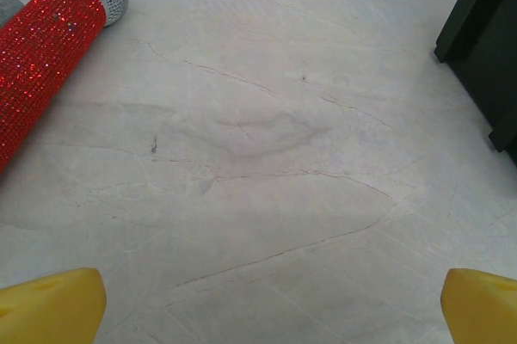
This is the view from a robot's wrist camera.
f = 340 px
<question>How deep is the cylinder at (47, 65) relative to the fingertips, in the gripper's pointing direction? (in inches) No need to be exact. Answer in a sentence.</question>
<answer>Along the gripper's pointing direction, the cylinder at (47, 65) lies ahead of the fingertips by 5 in.</answer>
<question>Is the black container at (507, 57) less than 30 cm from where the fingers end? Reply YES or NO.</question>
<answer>YES</answer>
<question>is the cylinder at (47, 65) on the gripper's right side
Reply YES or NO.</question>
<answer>NO</answer>
